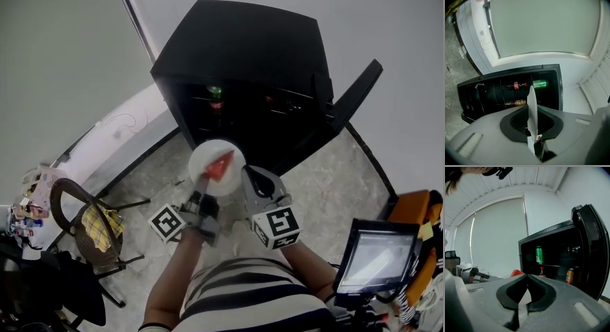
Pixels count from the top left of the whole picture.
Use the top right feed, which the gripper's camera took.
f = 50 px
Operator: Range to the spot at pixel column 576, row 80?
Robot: 44.6 inches.
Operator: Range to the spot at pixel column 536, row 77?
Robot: 13.6 inches.
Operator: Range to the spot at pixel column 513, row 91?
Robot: 19.9 inches.
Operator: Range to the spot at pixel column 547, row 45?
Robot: 23.2 inches.
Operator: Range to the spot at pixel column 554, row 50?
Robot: 25.4 inches.
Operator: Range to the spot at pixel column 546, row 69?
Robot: 9.5 inches.
